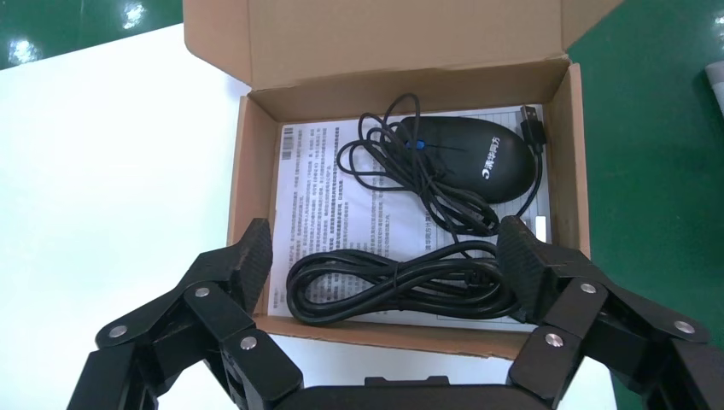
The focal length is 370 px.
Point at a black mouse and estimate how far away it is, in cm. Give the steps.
Location: (481, 155)
Edges: (418, 131), (533, 180)
Size in the image = sqrt((533 - 418)^2 + (180 - 131)^2) = 125 px
Real size: about 8.7 cm
Distance from the camera = focal length * real size / size in the image = 370 * 8.7 / 125 = 25.8 cm
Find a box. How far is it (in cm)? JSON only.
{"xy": [328, 55], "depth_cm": 26.8}
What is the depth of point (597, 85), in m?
0.806
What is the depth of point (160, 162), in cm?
37.5
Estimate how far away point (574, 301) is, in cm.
9.3
